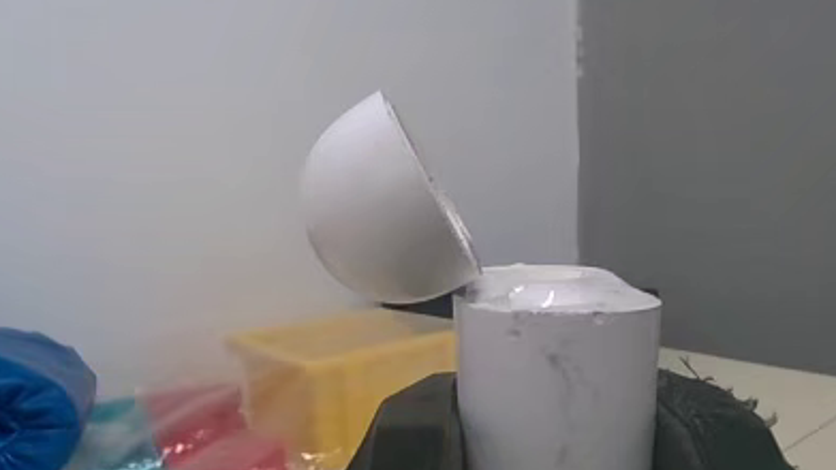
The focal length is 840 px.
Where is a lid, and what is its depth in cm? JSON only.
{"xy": [388, 236], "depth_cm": 8.2}
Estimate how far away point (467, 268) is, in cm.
8.5
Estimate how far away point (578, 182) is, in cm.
100.1
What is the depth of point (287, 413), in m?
0.552
